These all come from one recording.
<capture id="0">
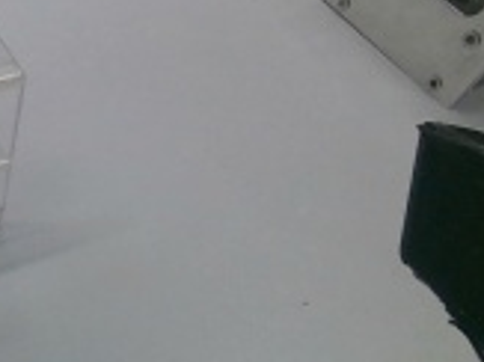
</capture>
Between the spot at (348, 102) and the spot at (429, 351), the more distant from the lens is the spot at (348, 102).
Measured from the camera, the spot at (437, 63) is 36.4 cm away.
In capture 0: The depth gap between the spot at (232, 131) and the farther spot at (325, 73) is 5.6 cm.
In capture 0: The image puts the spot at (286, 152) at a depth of 30.2 cm.
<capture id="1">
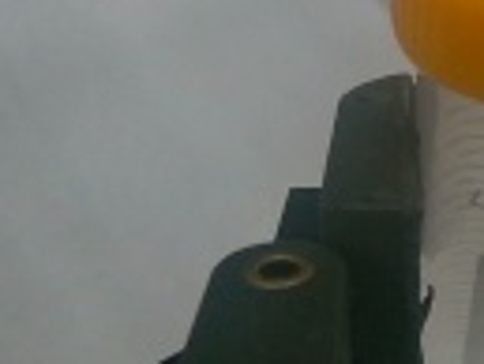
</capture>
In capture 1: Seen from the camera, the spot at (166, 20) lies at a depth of 28.0 cm.
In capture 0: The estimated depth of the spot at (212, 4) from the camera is 36.1 cm.
